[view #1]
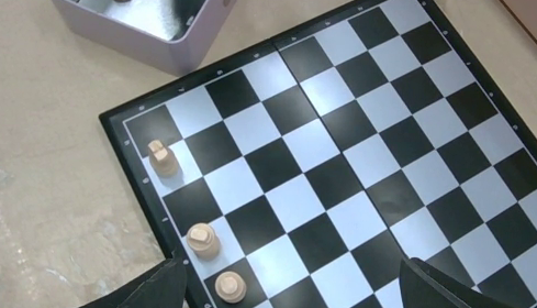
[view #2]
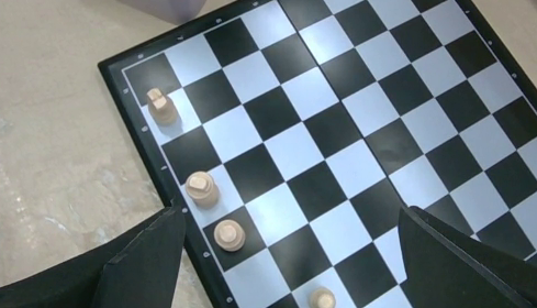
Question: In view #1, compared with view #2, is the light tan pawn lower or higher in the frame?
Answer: Lower.

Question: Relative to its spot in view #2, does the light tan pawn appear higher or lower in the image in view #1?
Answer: Lower.

